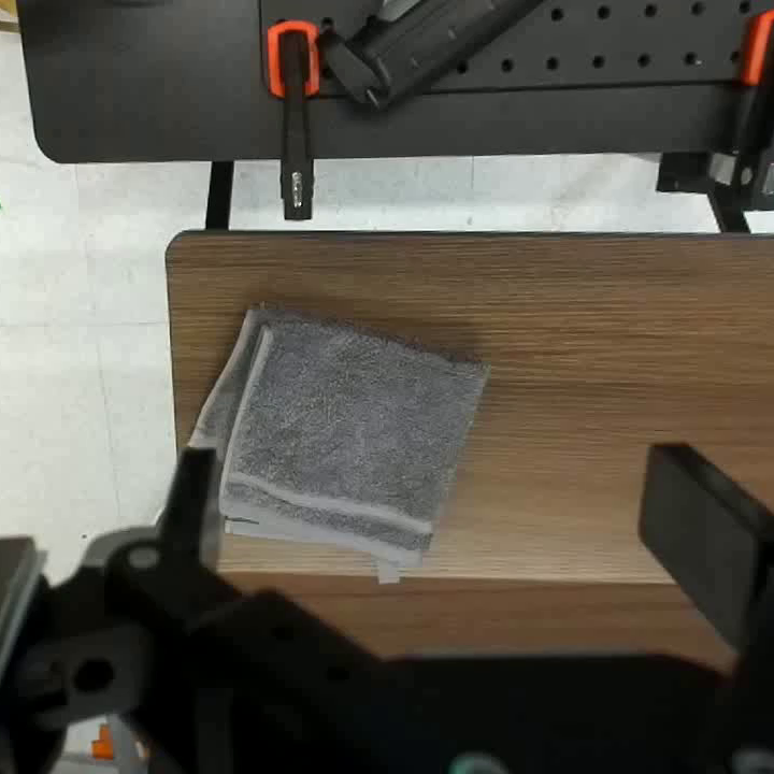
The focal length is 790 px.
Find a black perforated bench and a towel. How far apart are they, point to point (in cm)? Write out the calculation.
Black perforated bench: pixel (152, 98), depth ≈ 48.2 cm
Towel: pixel (357, 420), depth ≈ 55.1 cm
Difference in the image plane ≈ 23.8 cm
Depth difference = 55.1 − 48.2 = 6.9 cm
Distance = √(difference in the image plane² + depth difference²) = √(23.8² + 6.9²) = 24.8 cm
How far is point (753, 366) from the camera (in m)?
0.562
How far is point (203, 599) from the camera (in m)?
0.102
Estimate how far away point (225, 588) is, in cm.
10.4
